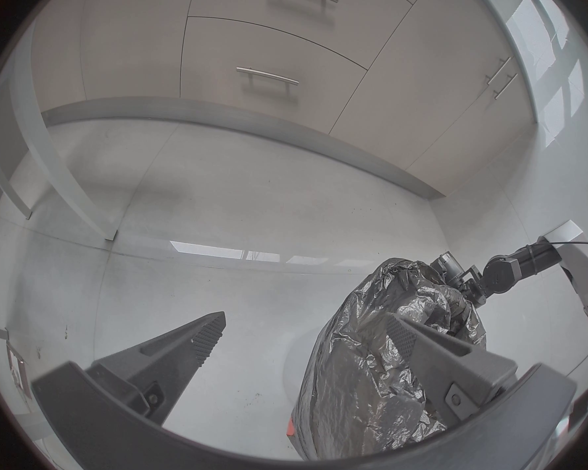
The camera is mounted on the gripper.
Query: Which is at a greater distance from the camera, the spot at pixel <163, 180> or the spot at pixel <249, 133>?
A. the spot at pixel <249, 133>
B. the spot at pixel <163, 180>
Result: A.
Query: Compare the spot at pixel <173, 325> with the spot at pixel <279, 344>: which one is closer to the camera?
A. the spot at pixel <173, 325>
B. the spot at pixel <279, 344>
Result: A.
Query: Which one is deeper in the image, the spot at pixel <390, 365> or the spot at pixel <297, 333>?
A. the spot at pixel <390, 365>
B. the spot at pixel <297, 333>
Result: B.
